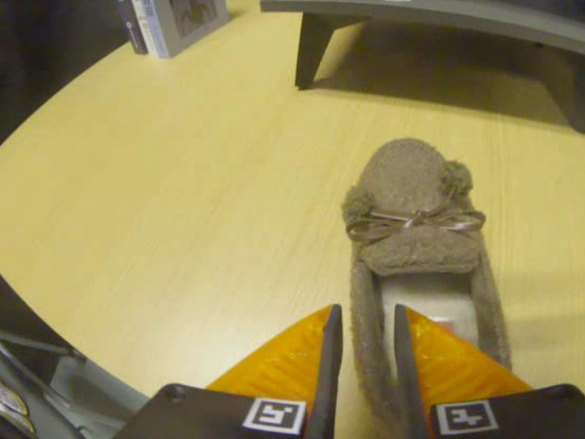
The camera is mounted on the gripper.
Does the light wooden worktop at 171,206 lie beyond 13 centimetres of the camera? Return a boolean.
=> True
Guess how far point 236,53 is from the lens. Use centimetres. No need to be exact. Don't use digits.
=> Forty-five centimetres
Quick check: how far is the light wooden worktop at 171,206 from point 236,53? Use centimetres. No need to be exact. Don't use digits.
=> Thirty centimetres
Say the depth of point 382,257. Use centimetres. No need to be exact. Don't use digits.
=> Sixteen centimetres
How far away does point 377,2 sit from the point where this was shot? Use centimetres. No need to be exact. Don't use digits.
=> Twenty-three centimetres
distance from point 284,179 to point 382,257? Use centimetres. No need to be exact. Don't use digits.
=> Fifteen centimetres
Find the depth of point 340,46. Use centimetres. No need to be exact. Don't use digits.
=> Forty-two centimetres
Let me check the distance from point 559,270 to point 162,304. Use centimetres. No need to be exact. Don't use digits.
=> Thirty centimetres
